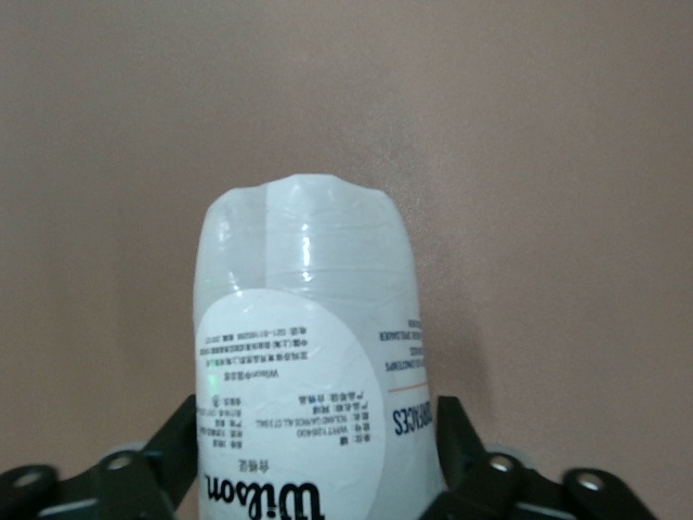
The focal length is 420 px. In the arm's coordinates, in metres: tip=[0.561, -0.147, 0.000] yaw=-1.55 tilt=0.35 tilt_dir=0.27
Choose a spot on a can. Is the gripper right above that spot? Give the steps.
Can: pixel (312, 358)
Where the gripper would land: (323, 423)
Offset right in the image ≈ 0.008 m, ignoring height (the point only appears left of the landing spot because of the viewpoint)
Offset up in the image ≈ 0.023 m
Image right, in the arm's axes = (cos(yaw), sin(yaw)) = (cos(-1.55), sin(-1.55)) = (0.021, -1.000)
Image up, in the arm's axes = (-sin(yaw), cos(yaw)) = (1.000, 0.021)
Move = offset right × image right + offset up × image up = 0.008 × (0.021, -1.000) + 0.023 × (1.000, 0.021) = (0.023, -0.008) m
Goal = tip + move = (0.561, -0.147) + (0.023, -0.008) = (0.584, -0.155) m
Distance to move = √(0.023² + (-0.008)²) = 0.024 m
Lined up (within 0.02 m)? 0.024 ≥ 0.02, so no
